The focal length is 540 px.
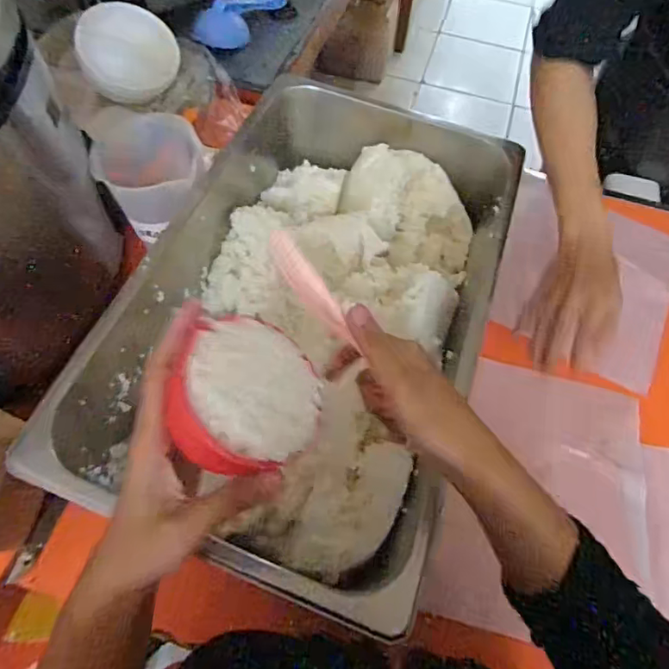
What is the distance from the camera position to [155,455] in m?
0.307

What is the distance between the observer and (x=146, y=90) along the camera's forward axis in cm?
68.6

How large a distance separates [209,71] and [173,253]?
1.056ft

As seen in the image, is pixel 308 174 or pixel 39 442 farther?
pixel 308 174

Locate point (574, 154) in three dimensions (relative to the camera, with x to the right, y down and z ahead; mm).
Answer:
(277, -212, 595)

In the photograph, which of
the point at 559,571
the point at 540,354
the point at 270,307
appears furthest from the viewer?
the point at 270,307

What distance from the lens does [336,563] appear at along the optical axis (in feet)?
1.663

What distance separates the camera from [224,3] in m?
0.855

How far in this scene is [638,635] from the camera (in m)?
0.364

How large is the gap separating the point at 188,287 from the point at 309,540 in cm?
28.5

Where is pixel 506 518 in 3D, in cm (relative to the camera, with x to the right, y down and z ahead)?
(10.8, 11.1, 35.9)

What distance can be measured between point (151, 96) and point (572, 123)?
1.784ft

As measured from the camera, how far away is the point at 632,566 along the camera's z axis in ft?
1.860

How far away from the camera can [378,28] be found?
1942mm

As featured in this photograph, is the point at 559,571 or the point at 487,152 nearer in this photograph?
the point at 559,571

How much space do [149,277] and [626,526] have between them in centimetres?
54.1

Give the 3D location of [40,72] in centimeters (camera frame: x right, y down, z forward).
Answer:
(-26.3, -23.5, 45.0)

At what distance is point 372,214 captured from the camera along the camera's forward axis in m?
0.623

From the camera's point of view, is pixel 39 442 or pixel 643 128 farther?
pixel 643 128

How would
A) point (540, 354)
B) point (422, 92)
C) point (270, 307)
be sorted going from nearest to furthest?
point (540, 354), point (270, 307), point (422, 92)

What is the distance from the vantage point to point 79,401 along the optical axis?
47.3 cm

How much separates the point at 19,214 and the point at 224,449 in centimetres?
36.4

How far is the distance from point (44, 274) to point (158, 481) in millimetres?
353
